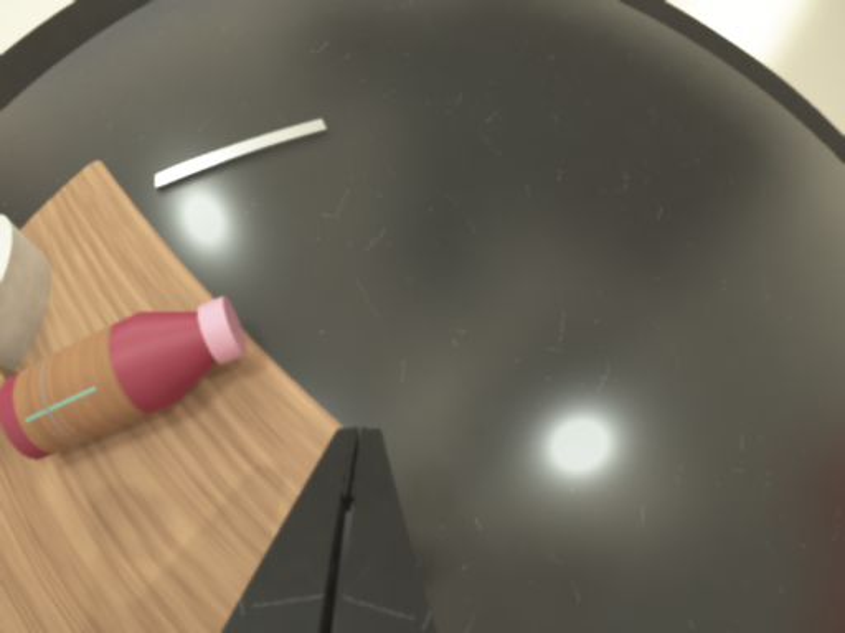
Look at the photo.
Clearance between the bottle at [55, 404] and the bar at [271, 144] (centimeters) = 12.1
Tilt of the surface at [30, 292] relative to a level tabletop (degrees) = 90
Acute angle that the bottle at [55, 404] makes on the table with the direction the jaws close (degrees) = 24
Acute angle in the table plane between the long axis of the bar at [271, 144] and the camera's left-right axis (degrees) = 24
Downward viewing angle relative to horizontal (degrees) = 65
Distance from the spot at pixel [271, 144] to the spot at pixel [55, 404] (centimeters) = 21.8
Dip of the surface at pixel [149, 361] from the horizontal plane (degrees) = 36
